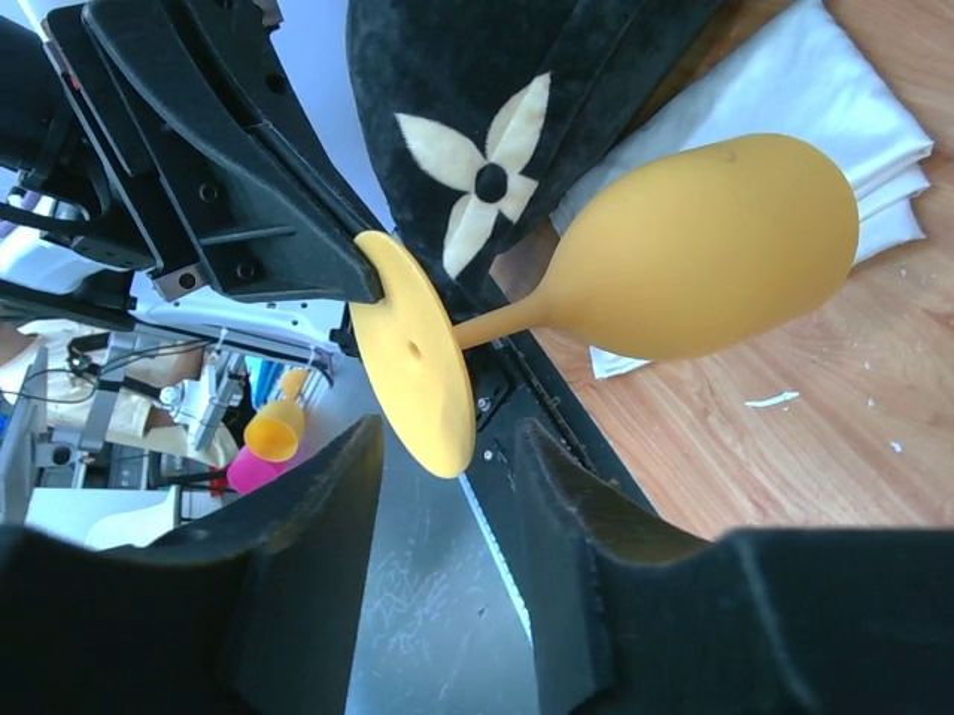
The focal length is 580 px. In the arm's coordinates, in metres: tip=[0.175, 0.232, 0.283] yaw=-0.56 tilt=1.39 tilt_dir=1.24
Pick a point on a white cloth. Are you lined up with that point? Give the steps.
White cloth: pixel (799, 81)
Going straight down, the gripper lands at: (456, 431)
Error right in the image ≈ 0.038 m
Error up in the image ≈ 0.275 m
Image right, in the arm's axes = (cos(yaw), sin(yaw)) = (cos(-0.56), sin(-0.56)) = (0.847, -0.531)
Image up, in the arm's axes = (-sin(yaw), cos(yaw)) = (0.531, 0.847)
Move = error right × image right + error up × image up = 0.038 × (0.847, -0.531) + 0.275 × (0.531, 0.847) = (0.178, 0.213) m
Target = tip + move = (0.175, 0.232) + (0.178, 0.213) = (0.353, 0.445) m
Length of the move = √(0.178² + 0.213²) = 0.278 m
Lined up (within 0.02 m)? 0.278 ≥ 0.02, so no
